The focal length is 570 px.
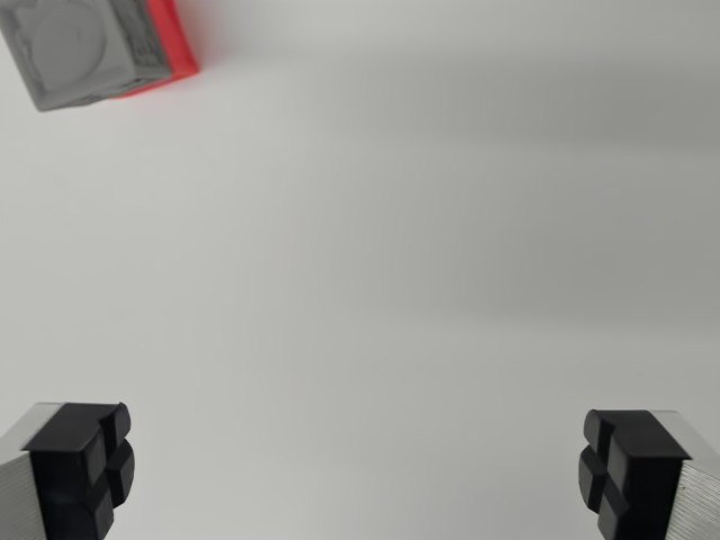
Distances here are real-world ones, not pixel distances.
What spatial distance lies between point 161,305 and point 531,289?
27.4cm

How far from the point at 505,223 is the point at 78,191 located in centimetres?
30.0

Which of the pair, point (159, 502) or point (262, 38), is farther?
point (159, 502)

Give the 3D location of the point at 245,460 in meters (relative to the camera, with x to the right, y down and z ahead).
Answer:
(-0.100, 0.153, 0.464)

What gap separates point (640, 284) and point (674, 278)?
2.4 centimetres

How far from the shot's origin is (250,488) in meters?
0.47

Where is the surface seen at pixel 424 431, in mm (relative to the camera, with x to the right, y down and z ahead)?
(45, 128, 457)

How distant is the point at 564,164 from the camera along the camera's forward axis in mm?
394

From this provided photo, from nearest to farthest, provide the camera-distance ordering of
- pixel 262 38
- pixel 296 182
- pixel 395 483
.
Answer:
pixel 262 38
pixel 296 182
pixel 395 483

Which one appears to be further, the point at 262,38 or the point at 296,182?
the point at 296,182

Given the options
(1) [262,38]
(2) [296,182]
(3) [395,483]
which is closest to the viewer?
(1) [262,38]

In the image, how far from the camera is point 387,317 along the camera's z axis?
42.7 cm

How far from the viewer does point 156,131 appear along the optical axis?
0.39m

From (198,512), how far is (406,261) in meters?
0.28

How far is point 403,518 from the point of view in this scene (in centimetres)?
48.2

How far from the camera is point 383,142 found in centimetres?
38.8

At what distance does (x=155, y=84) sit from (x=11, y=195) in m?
0.13

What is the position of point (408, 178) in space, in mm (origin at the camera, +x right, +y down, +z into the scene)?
(28, -65, 396)

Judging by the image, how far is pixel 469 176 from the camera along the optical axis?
0.40 m

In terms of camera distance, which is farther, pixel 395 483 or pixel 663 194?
pixel 395 483

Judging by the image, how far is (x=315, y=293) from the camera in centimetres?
42.1

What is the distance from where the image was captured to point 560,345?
0.43m

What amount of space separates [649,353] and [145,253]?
383 mm
